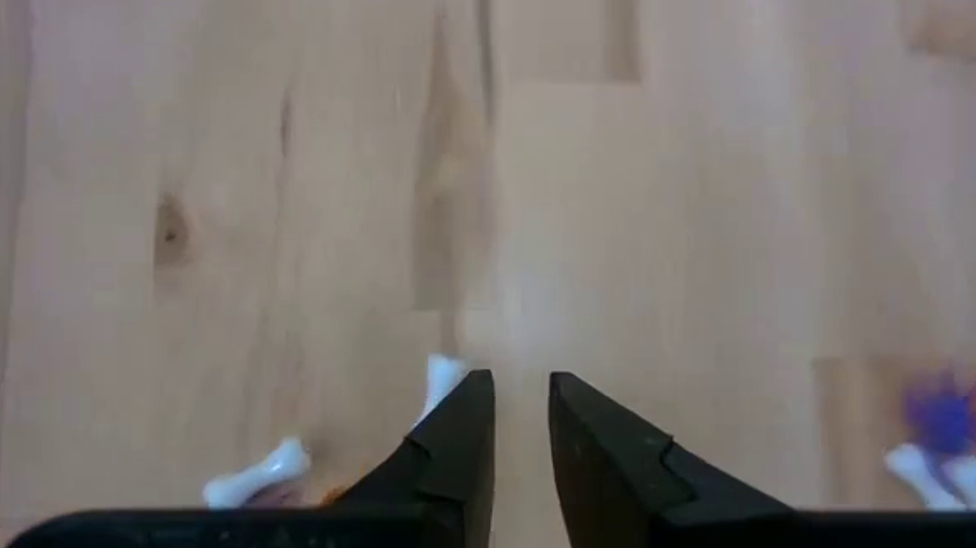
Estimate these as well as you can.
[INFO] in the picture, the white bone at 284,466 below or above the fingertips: below
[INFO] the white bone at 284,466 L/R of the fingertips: left
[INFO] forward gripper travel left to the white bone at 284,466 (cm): 1.3
